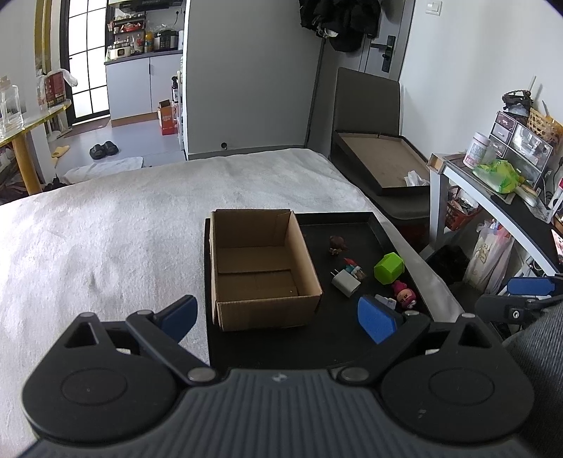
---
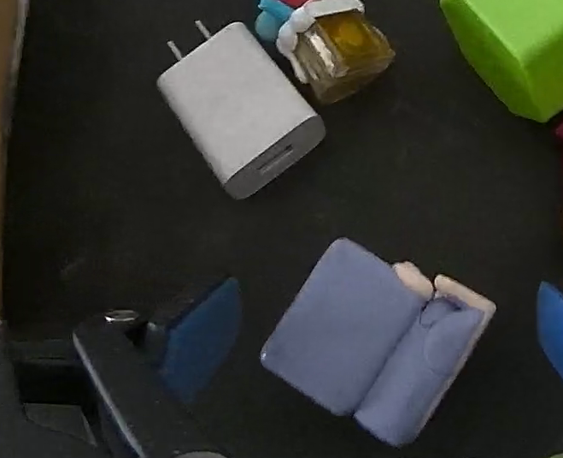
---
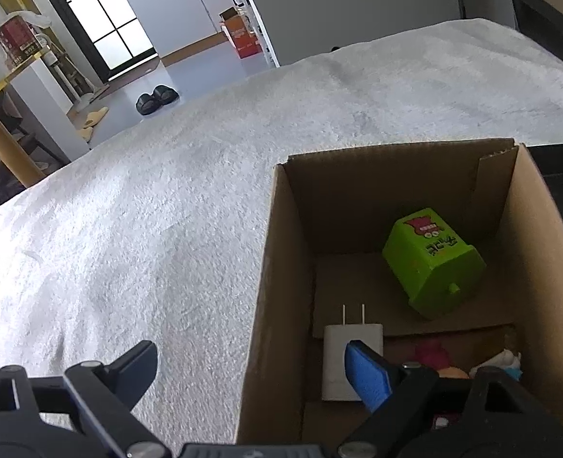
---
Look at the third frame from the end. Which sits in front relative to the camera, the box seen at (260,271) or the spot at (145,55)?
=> The box seen at (260,271)
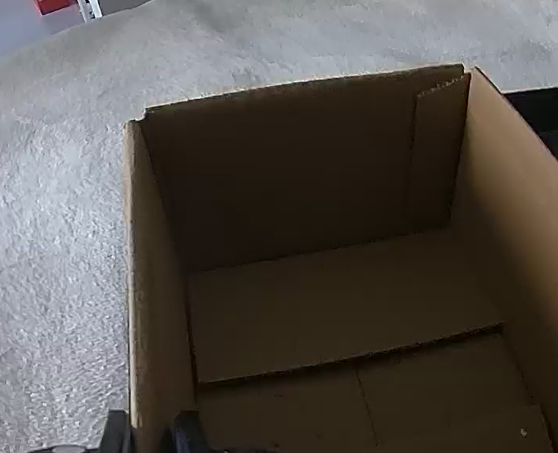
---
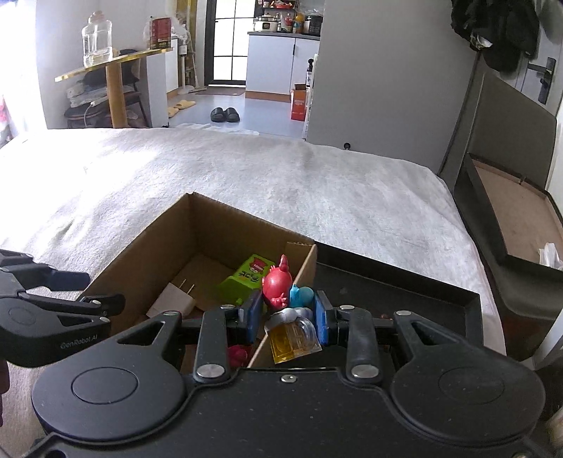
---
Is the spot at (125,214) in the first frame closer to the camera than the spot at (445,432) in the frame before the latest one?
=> No
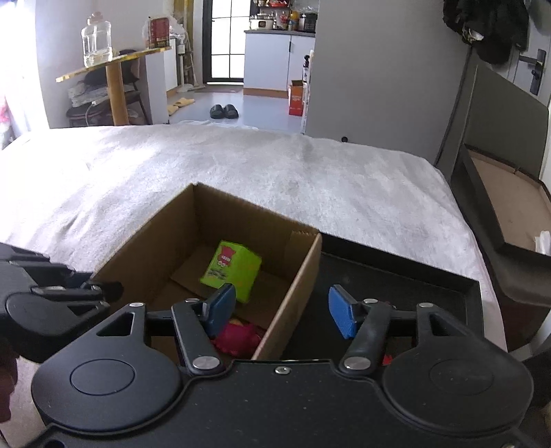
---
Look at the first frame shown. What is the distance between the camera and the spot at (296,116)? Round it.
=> ~6 ft
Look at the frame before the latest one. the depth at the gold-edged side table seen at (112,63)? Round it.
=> ~2 ft
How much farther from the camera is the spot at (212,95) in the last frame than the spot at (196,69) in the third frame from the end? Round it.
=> 7 ft
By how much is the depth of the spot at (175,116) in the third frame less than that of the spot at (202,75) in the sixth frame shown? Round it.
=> 7 ft
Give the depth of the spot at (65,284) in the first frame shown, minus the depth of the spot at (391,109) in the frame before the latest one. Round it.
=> -3 ft
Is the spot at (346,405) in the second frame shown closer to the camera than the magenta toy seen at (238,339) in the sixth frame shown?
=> Yes
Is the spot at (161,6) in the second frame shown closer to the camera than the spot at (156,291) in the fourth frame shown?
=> No
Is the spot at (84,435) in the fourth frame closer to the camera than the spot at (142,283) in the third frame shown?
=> Yes
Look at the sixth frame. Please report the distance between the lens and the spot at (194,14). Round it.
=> ~7 ft
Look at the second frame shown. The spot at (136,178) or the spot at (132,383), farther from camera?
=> The spot at (136,178)
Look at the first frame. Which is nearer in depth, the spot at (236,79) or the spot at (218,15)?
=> The spot at (218,15)
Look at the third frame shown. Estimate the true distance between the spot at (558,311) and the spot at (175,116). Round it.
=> ~2 ft
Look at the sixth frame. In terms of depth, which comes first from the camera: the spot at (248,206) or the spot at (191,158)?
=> The spot at (248,206)
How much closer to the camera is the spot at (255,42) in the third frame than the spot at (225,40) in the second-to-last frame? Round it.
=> 2 ft
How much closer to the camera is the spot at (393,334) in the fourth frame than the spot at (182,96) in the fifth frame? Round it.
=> 7 ft
